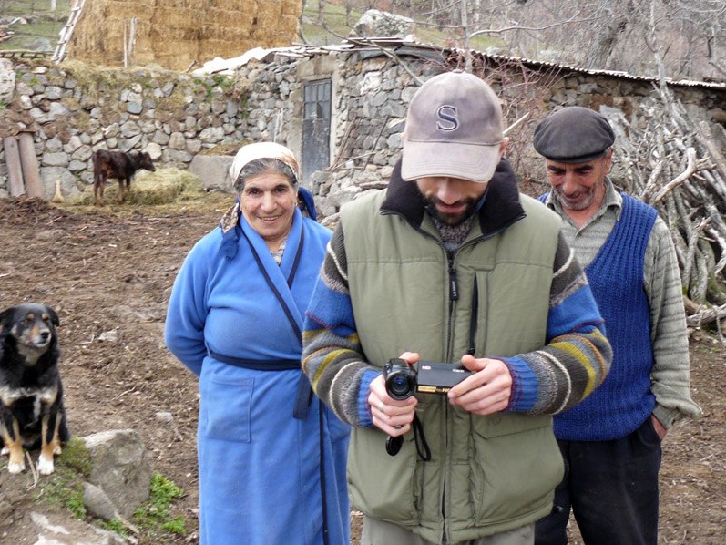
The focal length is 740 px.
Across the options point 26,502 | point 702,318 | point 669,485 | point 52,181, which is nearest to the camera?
point 26,502

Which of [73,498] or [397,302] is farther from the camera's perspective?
[73,498]

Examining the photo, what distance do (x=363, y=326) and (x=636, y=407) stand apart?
111 cm

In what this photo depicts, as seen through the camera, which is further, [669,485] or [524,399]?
[669,485]

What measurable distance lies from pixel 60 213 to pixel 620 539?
10517mm

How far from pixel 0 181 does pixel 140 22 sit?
5582 millimetres

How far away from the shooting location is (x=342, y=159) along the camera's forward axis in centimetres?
1142

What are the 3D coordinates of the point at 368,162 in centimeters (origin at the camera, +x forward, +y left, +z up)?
(1062, -8, 157)

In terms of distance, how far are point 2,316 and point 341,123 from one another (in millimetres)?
9149

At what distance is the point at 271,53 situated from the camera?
14540mm

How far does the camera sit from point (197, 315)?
2.74 metres

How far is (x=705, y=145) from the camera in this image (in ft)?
29.0

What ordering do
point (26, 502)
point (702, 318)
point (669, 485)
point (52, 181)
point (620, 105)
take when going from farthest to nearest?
point (52, 181) → point (620, 105) → point (702, 318) → point (669, 485) → point (26, 502)

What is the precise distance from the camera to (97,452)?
3.75 m

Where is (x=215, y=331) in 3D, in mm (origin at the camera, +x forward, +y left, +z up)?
(2644, 523, -208)

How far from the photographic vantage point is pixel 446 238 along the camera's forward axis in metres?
1.80

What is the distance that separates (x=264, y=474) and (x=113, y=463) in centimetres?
154

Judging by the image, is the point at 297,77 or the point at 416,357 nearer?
the point at 416,357

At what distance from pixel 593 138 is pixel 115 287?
6.35 meters

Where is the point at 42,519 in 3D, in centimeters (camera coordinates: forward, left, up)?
(319, 137, -106)

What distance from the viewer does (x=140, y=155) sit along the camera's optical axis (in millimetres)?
12738

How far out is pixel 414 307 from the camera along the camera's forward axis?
173 cm

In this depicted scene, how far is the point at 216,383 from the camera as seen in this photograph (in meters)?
2.66
